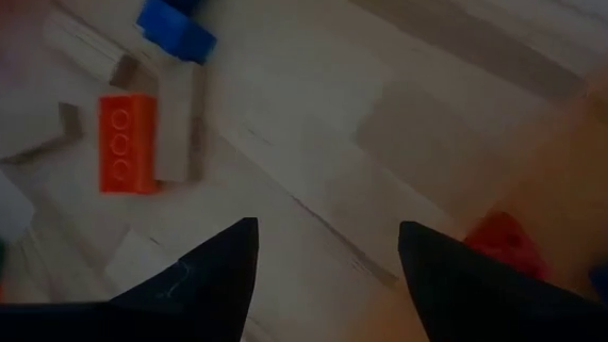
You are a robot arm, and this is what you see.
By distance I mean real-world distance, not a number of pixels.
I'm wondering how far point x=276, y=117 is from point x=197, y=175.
Roughly 2.6 inches
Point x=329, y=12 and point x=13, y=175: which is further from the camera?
Point x=13, y=175
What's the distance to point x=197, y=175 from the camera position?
Roughly 8.9 inches
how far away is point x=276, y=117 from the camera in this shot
Roughly 8.3 inches
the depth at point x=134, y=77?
Roughly 9.4 inches
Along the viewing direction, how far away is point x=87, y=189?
Roughly 9.8 inches
